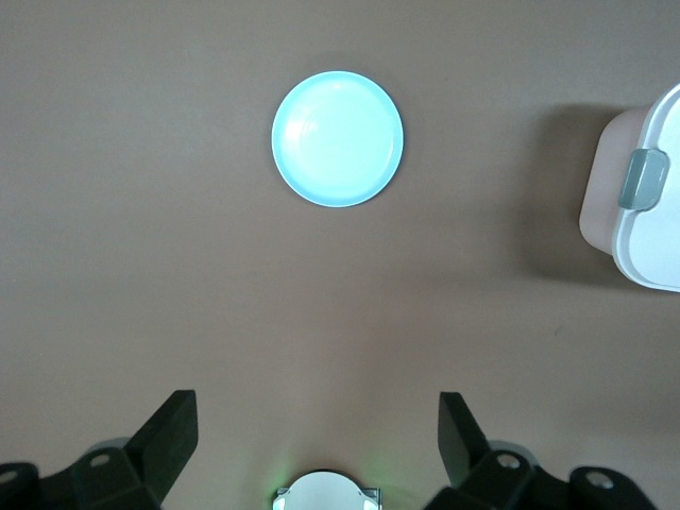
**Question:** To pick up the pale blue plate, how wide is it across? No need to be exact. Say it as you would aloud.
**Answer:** Nineteen centimetres.

